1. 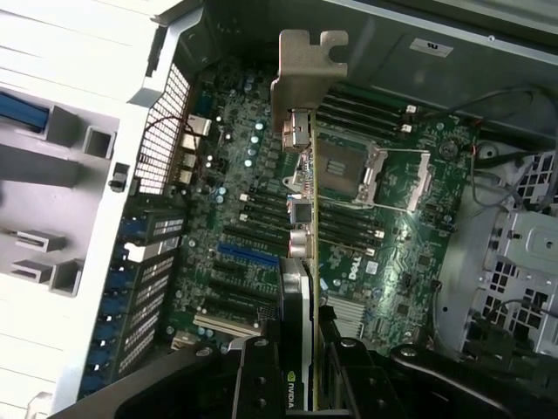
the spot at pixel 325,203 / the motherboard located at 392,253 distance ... 4 in
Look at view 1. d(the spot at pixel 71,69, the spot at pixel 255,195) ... 10 in
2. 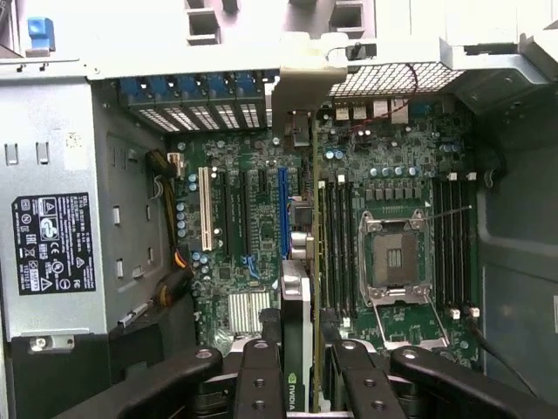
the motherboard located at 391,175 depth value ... 14 in
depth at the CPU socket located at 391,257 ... 15 in
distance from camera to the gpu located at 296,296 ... 5 in
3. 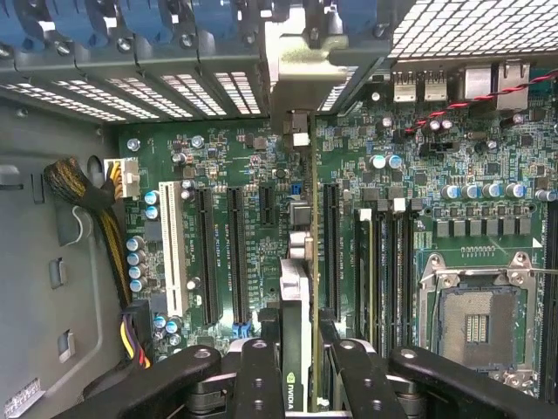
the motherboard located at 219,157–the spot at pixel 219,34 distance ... 5 in
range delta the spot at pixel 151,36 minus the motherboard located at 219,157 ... -5 in
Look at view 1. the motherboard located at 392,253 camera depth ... 15 in
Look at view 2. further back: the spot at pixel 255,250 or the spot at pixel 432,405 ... the spot at pixel 255,250
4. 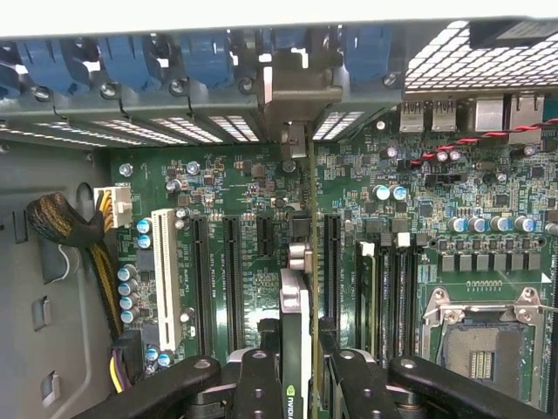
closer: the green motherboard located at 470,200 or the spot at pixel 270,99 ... the spot at pixel 270,99
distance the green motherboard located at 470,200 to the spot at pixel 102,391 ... 10 in
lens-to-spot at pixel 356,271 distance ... 8 in
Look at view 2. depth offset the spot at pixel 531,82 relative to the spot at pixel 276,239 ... -5 in
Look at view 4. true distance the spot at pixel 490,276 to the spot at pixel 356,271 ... 3 in
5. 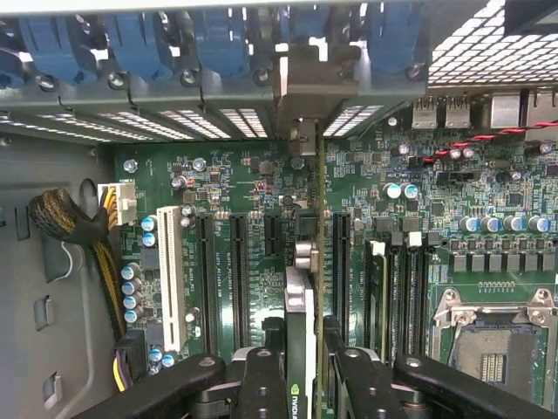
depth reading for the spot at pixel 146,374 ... 8 in
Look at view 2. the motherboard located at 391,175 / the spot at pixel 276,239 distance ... 6 in
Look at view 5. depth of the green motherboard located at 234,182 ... 8 in
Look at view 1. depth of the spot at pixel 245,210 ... 15 in
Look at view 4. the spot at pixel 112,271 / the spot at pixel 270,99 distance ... 6 in
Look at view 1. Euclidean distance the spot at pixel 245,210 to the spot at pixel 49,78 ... 11 in
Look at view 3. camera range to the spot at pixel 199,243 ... 9 in
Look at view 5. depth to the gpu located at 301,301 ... 5 in
